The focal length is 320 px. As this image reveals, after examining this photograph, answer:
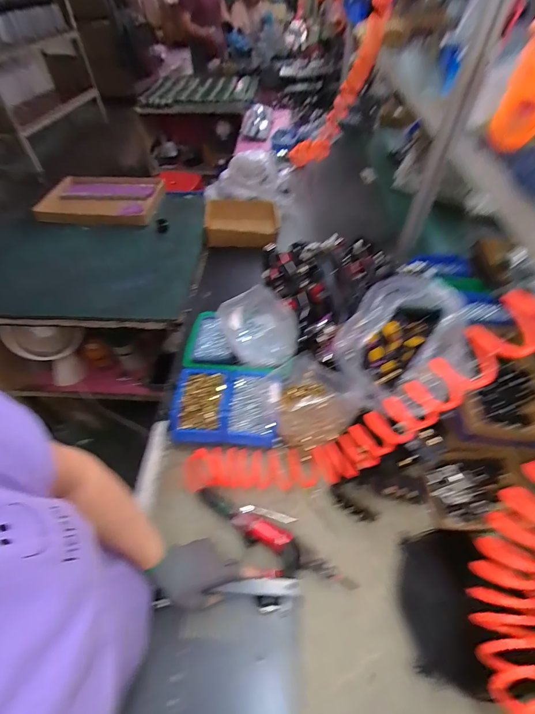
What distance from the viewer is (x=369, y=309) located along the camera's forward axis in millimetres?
692

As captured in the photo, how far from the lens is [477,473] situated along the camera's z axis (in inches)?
24.50

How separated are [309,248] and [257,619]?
834 mm

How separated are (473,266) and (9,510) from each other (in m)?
1.181

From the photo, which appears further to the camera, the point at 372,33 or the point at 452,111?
the point at 372,33

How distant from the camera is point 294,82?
6.868 ft

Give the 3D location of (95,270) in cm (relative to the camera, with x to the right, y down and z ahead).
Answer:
(-63.2, -32.0, 118.8)

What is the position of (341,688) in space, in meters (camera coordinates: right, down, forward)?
(0.106, 0.478, 0.464)

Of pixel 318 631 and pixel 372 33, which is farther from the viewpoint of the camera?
pixel 372 33

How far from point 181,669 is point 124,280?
0.994 metres

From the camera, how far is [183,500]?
59.4 cm

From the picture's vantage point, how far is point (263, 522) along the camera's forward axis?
21.82 inches

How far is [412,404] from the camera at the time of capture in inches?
23.05

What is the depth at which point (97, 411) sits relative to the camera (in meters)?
1.315

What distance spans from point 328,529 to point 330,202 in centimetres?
135.6

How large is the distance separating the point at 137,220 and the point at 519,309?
48.28 inches

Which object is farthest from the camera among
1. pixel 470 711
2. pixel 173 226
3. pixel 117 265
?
pixel 173 226

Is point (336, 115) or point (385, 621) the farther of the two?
point (336, 115)

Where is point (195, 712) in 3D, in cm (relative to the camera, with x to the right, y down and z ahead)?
(-10.1, 49.4, 44.8)

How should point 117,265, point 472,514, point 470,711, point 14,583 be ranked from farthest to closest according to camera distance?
1. point 117,265
2. point 472,514
3. point 470,711
4. point 14,583

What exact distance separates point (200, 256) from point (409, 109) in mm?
1602

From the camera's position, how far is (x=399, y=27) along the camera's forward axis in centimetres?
162.0

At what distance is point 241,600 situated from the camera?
52.4cm
